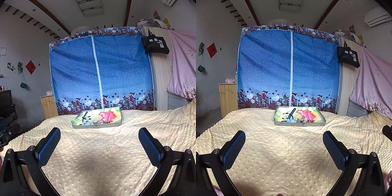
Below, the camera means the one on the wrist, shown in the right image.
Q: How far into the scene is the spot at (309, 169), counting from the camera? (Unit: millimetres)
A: 253 millimetres
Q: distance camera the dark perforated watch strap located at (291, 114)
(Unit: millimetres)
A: 571 millimetres
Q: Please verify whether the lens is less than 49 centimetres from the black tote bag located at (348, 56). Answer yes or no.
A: No
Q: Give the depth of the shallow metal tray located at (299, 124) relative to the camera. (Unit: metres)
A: 0.577 metres
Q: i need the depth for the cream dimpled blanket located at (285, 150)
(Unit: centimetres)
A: 34.4 centimetres
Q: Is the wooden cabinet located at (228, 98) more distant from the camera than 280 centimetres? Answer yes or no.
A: No
